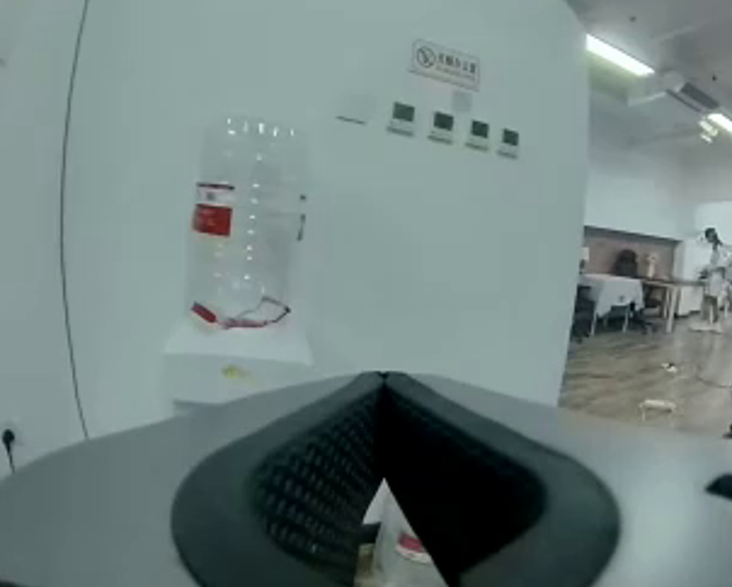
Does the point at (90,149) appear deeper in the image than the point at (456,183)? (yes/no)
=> no
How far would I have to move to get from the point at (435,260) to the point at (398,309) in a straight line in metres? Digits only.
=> 0.180
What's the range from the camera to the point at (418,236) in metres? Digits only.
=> 1.049
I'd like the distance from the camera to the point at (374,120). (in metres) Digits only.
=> 0.939
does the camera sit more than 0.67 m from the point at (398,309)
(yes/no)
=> yes
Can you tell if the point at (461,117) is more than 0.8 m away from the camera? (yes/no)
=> yes
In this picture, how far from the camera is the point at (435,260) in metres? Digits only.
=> 1.079
